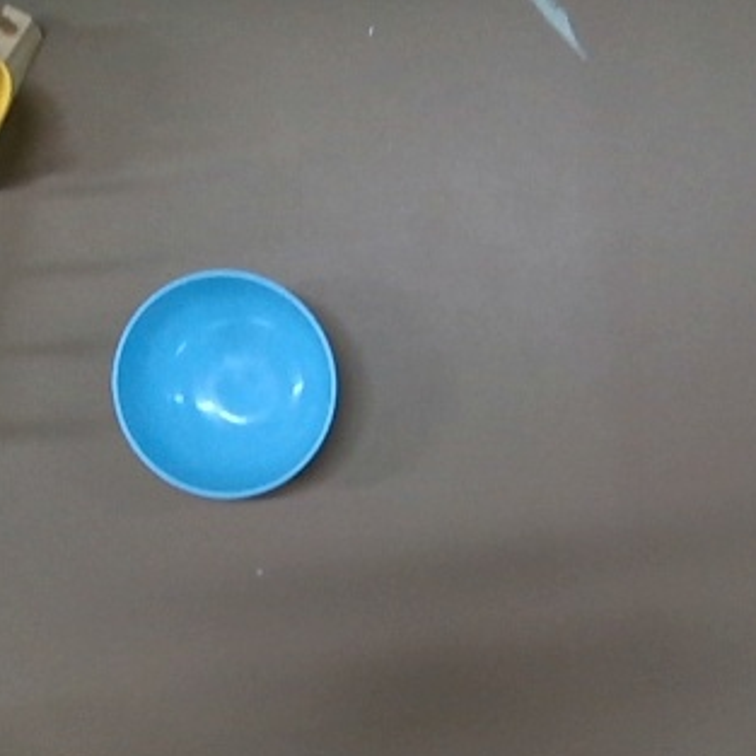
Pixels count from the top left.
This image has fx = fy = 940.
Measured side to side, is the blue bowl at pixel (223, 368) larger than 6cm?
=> yes
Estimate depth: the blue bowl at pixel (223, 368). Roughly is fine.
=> ~59cm
